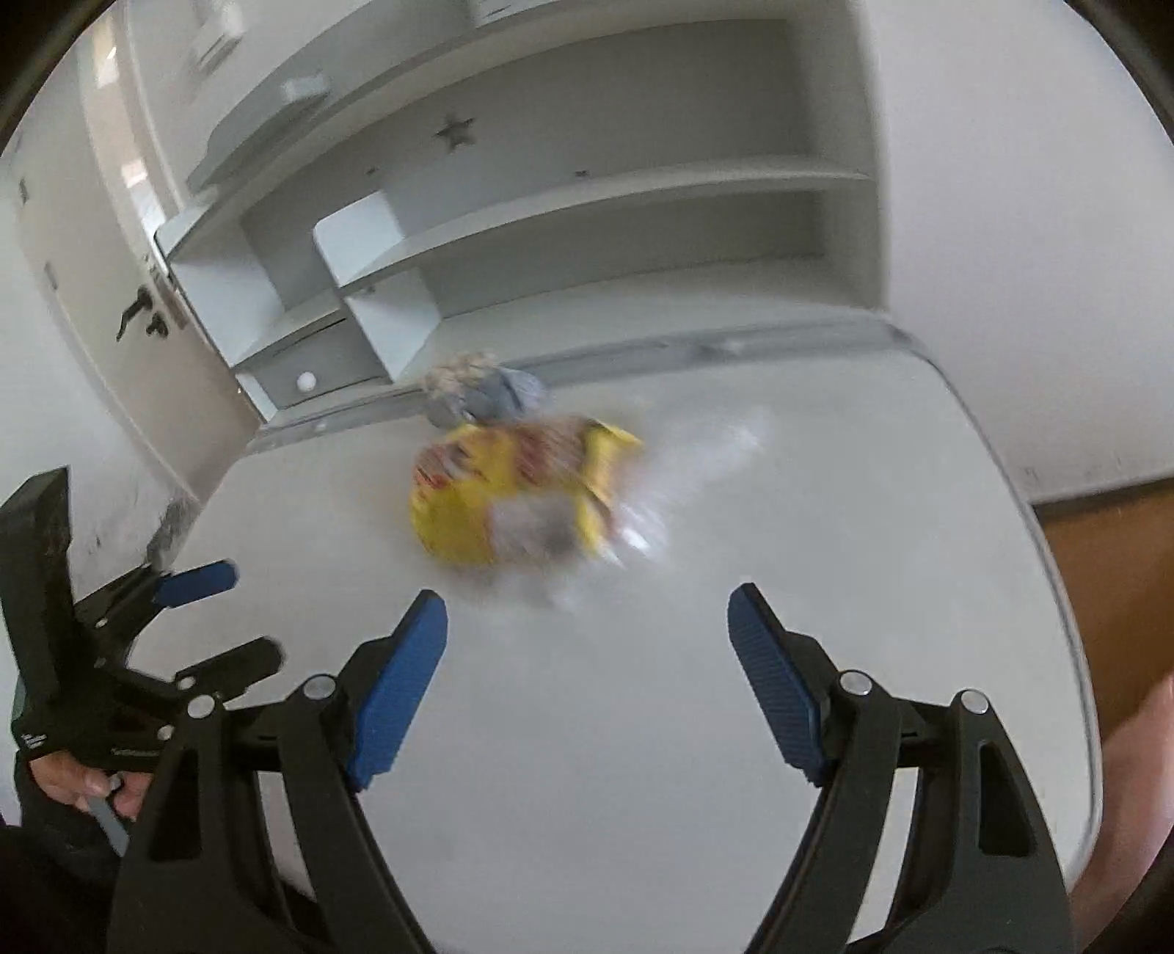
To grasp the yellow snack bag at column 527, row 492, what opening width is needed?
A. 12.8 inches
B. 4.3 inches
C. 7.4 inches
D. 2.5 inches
D
